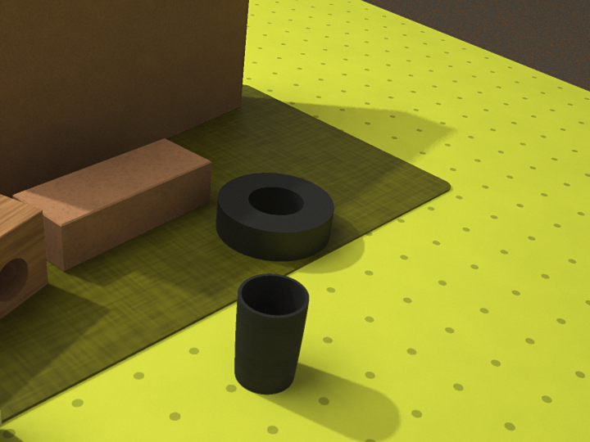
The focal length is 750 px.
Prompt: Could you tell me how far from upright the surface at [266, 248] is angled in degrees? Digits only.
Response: 0

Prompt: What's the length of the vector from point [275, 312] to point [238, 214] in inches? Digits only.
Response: 3.6

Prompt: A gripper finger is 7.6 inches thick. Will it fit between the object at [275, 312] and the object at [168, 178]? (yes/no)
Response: No.

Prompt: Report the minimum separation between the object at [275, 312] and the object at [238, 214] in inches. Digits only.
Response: 2.8

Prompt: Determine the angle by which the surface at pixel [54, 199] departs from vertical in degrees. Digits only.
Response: 90

